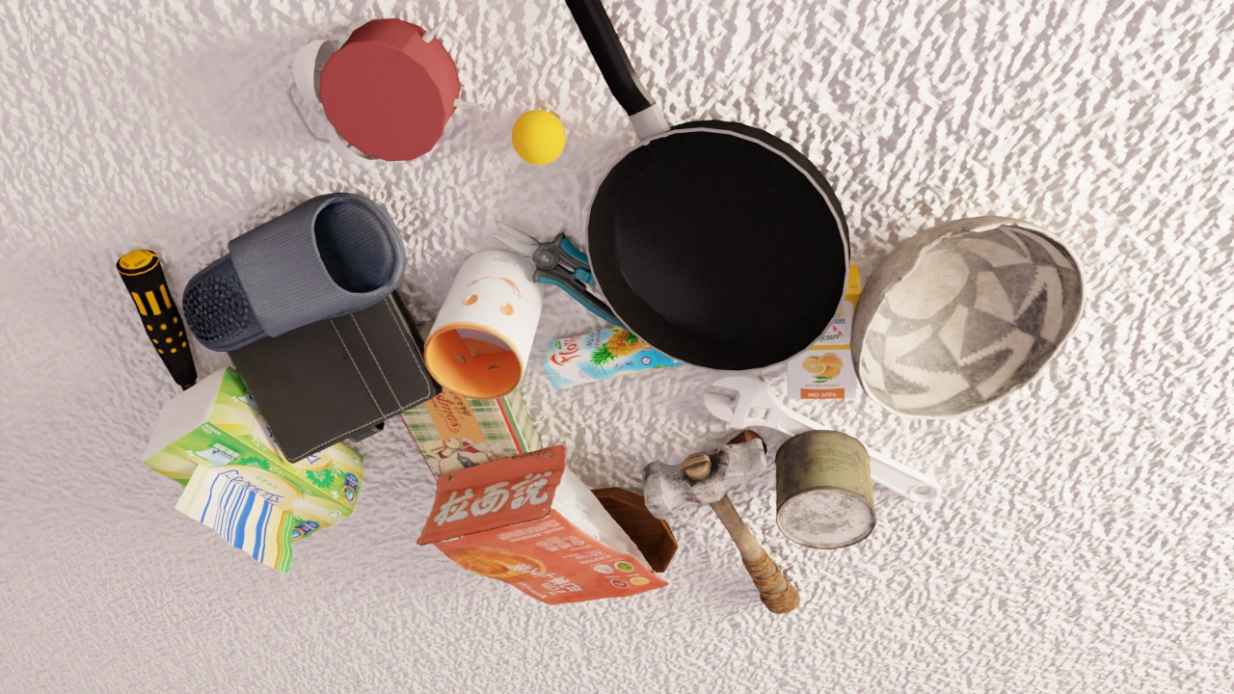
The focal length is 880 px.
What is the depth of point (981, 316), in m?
0.644
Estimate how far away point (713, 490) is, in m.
0.901
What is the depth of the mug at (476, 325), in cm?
74.7
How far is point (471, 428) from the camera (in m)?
0.845
